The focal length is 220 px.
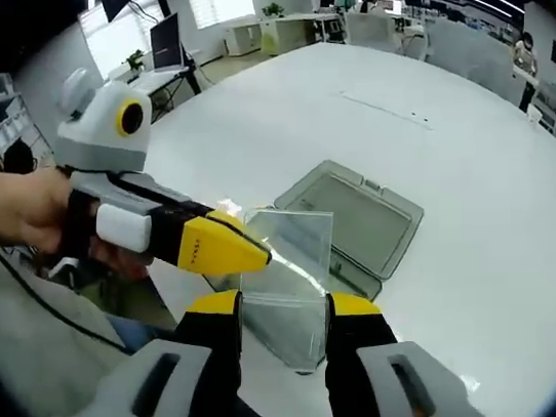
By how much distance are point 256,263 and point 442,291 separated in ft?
0.792

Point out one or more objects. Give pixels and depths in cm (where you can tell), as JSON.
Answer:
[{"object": "table", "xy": [485, 204]}, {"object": "clear divider", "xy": [285, 286]}, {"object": "fixture", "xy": [352, 216], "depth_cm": 27.7}]

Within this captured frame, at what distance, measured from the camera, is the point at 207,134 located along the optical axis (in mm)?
483

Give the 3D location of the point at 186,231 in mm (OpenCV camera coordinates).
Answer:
(-46, 12, 101)

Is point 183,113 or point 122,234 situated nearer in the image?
point 122,234

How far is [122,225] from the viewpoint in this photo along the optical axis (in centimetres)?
9.0

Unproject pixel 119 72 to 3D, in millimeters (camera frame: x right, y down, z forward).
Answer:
(-1823, -1530, 1594)

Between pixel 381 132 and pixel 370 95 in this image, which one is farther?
pixel 370 95

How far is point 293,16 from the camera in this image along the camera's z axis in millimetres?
2741

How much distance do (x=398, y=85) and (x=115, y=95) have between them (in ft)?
2.291

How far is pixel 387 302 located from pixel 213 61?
5.039 m

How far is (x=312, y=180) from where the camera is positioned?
30.5cm

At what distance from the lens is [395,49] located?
145.4 centimetres

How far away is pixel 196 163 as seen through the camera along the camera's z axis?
16.63 inches

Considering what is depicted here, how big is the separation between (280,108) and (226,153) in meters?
0.194

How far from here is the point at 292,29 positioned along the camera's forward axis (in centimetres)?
289.9

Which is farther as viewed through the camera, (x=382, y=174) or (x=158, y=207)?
(x=382, y=174)

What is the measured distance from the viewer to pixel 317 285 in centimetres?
12.8
